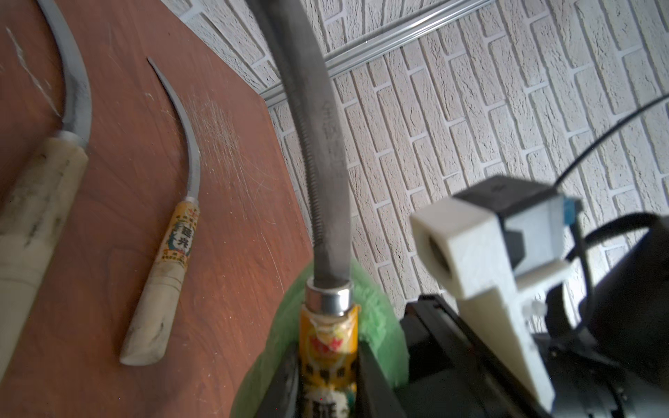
[INFO] camera-to-spot at pixel 58,44 distance: 6.6 inches
[INFO] the spot at pixel 405,226 to the spot at pixel 384,144 dist: 8.3 inches
[INFO] the spot at pixel 384,144 vs the spot at pixel 355,391 depth delta: 21.1 inches
[INFO] the spot at pixel 226,191 distance from lens: 12.5 inches
[INFO] distance camera to the spot at pixel 87,152: 6.6 inches
[INFO] camera range gap the spot at pixel 405,226 over the spot at pixel 282,355: 20.8 inches
[INFO] measured distance the spot at pixel 355,391 to the spot at pixel 87,152: 8.8 inches
